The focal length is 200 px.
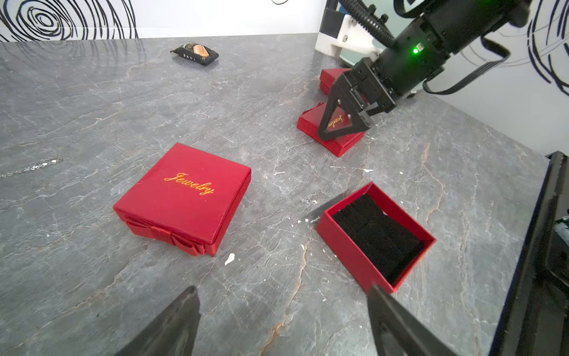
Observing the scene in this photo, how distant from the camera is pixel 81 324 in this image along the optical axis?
0.453 feet

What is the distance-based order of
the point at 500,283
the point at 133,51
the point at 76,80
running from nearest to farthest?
1. the point at 500,283
2. the point at 76,80
3. the point at 133,51

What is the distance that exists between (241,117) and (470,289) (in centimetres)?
34.8

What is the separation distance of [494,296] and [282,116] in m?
0.34

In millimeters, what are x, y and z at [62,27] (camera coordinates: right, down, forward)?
(-436, -283, 394)

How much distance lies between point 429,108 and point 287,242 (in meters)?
0.49

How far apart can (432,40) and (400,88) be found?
0.156 feet

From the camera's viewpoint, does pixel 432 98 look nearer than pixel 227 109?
No

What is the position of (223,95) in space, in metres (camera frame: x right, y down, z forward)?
(-0.105, -0.138, 0.352)

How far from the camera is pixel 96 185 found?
20.5cm

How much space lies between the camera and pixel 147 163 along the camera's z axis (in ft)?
0.77

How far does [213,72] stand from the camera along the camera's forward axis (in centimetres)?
40.0

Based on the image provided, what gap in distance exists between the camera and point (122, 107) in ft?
0.94

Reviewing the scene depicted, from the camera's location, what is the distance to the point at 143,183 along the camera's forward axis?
0.572 feet

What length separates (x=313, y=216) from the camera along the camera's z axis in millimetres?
228

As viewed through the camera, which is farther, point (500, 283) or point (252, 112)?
point (252, 112)

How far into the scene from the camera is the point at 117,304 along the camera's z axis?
149 millimetres
